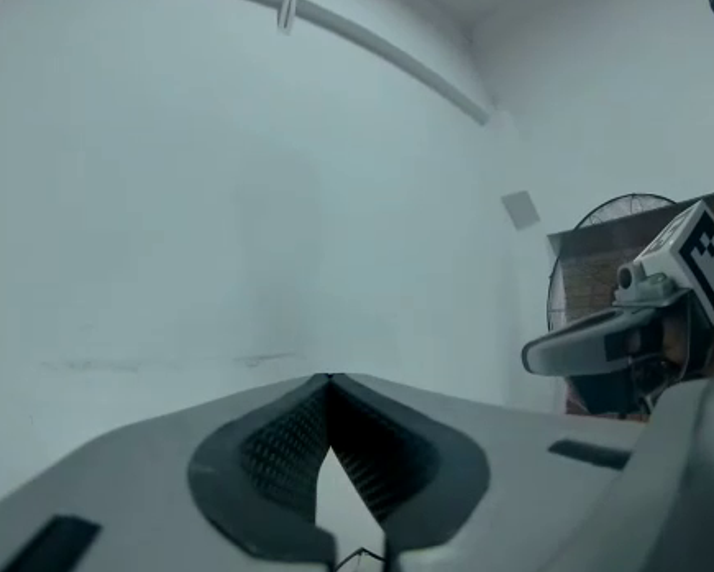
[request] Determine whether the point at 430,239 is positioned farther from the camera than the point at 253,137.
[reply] yep
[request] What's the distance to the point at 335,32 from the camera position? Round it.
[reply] 25 inches
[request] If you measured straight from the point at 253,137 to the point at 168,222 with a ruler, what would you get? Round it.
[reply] 11 inches
